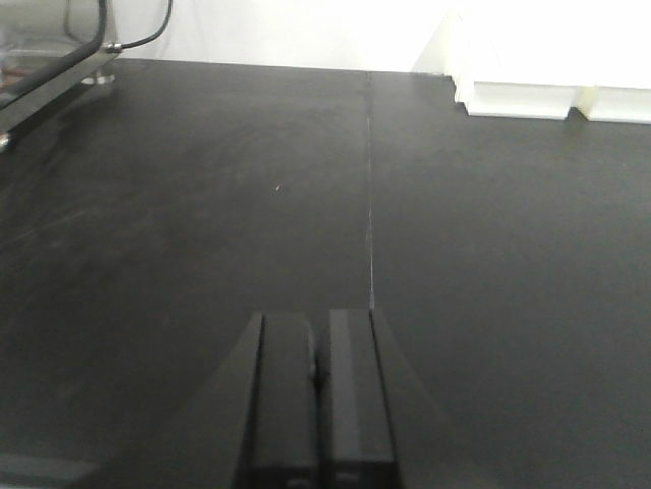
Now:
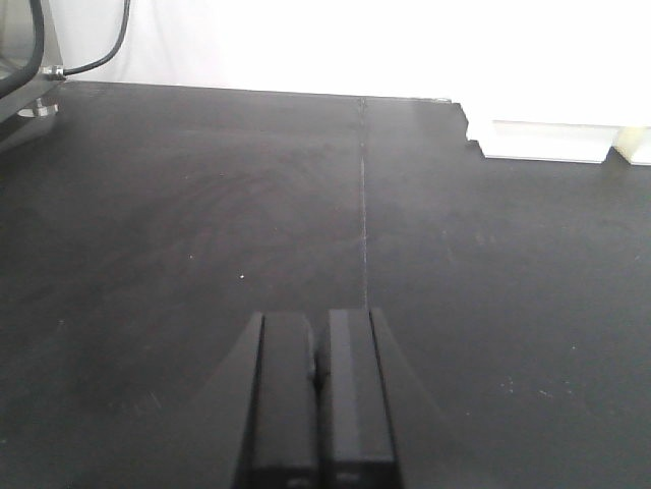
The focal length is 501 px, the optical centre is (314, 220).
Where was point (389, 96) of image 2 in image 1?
[391, 71]
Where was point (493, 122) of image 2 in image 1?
[475, 83]
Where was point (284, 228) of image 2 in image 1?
[306, 160]
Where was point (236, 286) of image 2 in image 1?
[273, 193]
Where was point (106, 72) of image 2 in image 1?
[150, 50]
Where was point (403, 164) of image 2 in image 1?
[401, 119]
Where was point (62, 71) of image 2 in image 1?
[120, 45]
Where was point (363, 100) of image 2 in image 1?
[369, 73]
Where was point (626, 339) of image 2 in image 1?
[561, 226]
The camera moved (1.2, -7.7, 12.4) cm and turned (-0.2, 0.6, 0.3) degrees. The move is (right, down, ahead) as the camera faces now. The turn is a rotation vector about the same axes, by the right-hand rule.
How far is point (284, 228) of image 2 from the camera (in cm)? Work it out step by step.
Same point in image 1: (306, 160)
Lens distortion: small
With the camera's turn undone = (306, 160) rotated by (0.2, -0.6, -0.3) degrees = (300, 158)
Parallax in y = 158 - 228 = -70 px
Pixels from centre = 158 - 220 = -62 px
Depth = (focal length · move down - pixels from centre · move ahead) / parallax = (501 · (-7.7) - (-62) · 12.4) / (-70) = (-3857.7 - (-768.8)) / (-70) = -3088.9 / (-70) = 44.1 cm
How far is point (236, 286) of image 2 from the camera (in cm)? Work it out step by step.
Same point in image 1: (273, 193)
Lens distortion: small
With the camera's turn undone = (273, 193) rotated by (0.2, -0.6, -0.3) degrees = (268, 191)
Parallax in y = 191 - 286 = -95 px
Pixels from centre = 191 - 220 = -29 px
Depth = (focal length · move down - pixels from centre · move ahead) / parallax = (501 · (-7.7) - (-29) · 12.4) / (-95) = (-3857.7 - (-359.6)) / (-95) = -3498.1 / (-95) = 36.8 cm
